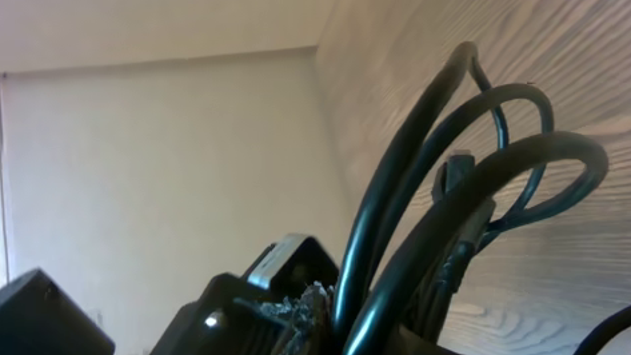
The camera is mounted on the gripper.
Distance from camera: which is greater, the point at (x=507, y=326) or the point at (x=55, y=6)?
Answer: the point at (x=55, y=6)
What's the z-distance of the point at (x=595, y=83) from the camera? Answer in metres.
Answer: about 0.296 metres
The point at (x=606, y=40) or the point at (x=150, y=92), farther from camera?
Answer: the point at (x=150, y=92)
